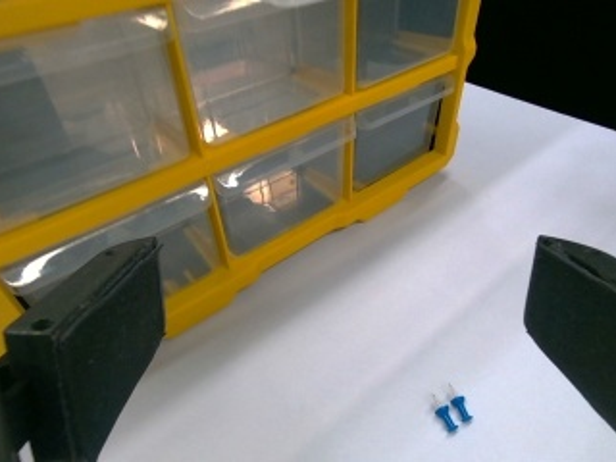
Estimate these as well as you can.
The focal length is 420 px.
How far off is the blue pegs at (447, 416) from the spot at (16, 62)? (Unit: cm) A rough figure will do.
27 cm

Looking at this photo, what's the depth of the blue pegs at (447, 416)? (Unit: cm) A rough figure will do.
24 cm

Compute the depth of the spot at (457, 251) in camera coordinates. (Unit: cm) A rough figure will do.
34 cm

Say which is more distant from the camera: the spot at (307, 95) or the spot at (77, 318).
the spot at (307, 95)

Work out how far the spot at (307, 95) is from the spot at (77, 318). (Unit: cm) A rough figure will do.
24 cm

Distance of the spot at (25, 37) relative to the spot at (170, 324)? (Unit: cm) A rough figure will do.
19 cm

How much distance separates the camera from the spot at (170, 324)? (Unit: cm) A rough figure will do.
28 cm

